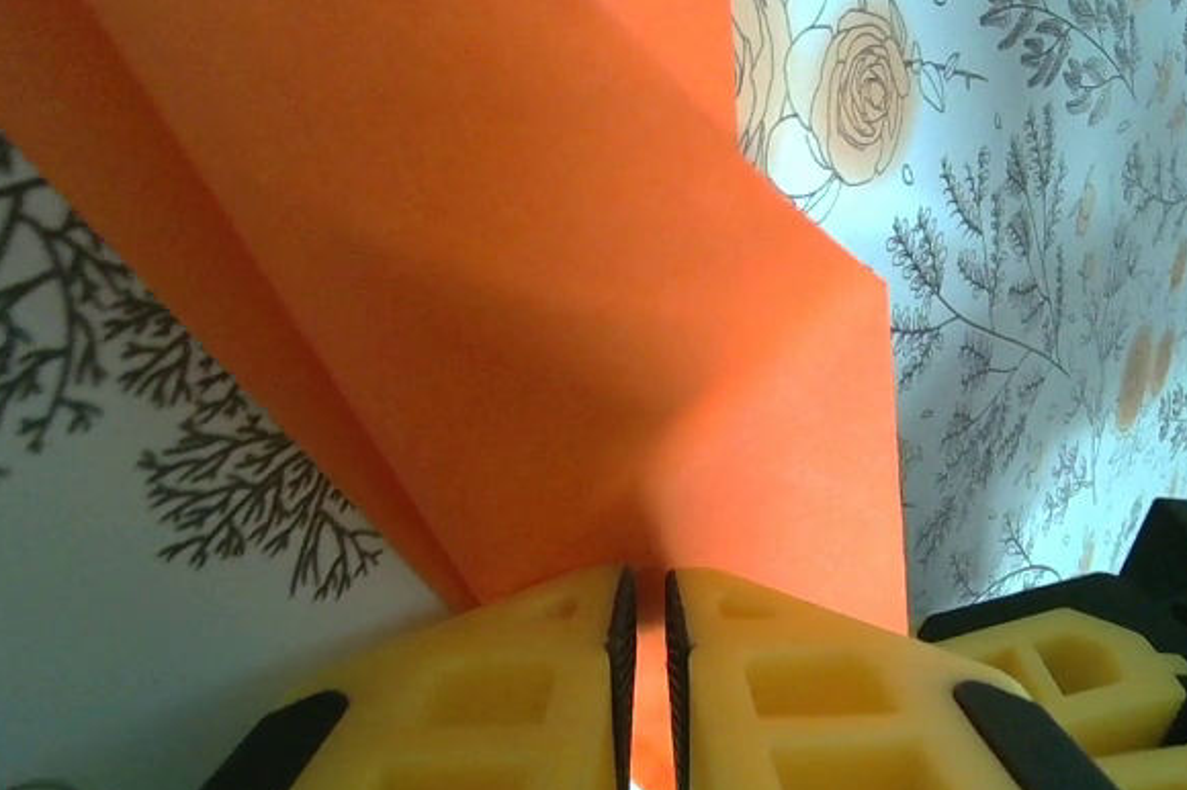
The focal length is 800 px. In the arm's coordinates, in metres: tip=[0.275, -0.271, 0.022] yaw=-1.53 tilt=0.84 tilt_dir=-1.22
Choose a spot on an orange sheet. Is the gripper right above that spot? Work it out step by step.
Orange sheet: at (389, 72)
Where the gripper would land: (641, 597)
Error right in the picture ≈ -0.026 m
Error up in the picture ≈ 0.059 m
Picture right, in the arm's axes = (cos(yaw), sin(yaw)) = (cos(-1.53), sin(-1.53)) = (0.041, -0.999)
Picture up, in the arm's axes = (-sin(yaw), cos(yaw)) = (0.999, 0.041)
Move = error right · picture right + error up · picture up = -0.026 · (0.041, -0.999) + 0.059 · (0.999, 0.041) = (0.058, 0.028) m
Goal = tip + move = (0.275, -0.271) + (0.058, 0.028) = (0.333, -0.243) m
Distance to move = √(0.058² + 0.028²) = 0.064 m
Lined up (within 0.02 m)? 0.064 ≥ 0.02, so no
